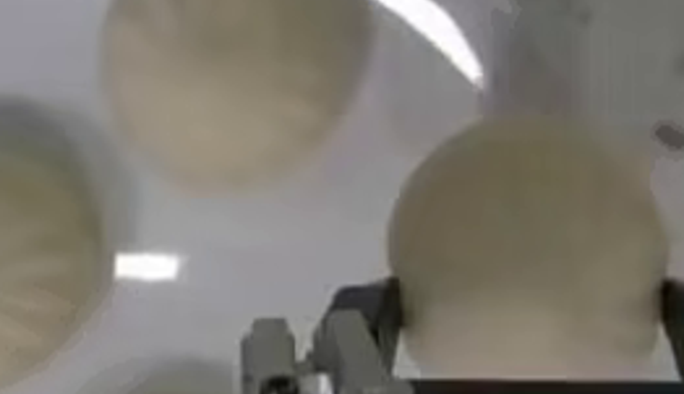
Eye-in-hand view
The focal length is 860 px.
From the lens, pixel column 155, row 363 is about 36.3 centimetres away.
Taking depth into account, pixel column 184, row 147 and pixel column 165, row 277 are 5.3 centimetres apart.
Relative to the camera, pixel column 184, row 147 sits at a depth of 34.4 centimetres.
